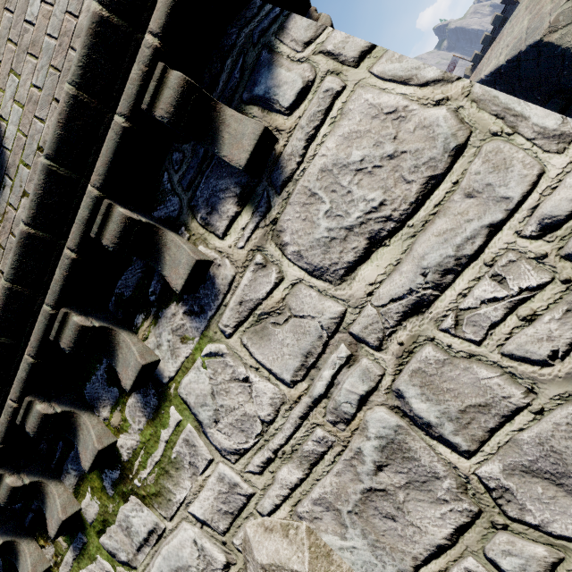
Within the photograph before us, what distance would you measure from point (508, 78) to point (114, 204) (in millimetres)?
4456

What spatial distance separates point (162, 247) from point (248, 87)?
1.34 m

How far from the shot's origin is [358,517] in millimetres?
1893

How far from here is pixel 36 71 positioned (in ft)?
7.07

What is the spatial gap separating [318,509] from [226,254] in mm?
1933

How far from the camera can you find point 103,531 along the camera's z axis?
112 inches

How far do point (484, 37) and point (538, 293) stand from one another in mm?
70611

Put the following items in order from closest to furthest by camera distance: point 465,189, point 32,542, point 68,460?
point 465,189, point 68,460, point 32,542

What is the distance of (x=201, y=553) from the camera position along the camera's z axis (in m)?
2.39

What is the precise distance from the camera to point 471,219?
62.4 inches

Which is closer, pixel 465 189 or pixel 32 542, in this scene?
pixel 465 189

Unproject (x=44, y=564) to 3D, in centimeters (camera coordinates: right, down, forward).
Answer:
(-267, 307, 316)

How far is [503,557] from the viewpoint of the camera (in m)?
1.60

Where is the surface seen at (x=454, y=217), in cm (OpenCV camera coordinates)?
(95, -39, 161)

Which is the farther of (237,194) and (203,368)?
(203,368)

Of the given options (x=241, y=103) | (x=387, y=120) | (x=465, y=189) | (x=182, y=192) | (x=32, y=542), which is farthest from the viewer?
(x=32, y=542)

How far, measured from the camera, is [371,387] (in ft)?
5.98

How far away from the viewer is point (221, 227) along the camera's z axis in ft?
7.14

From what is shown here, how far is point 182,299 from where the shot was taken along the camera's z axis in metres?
2.34

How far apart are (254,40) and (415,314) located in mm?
2155

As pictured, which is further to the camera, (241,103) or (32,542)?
(32,542)

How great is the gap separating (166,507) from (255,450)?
1.14m

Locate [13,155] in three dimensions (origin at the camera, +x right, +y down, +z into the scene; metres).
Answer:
(-2.19, -1.05, 2.31)
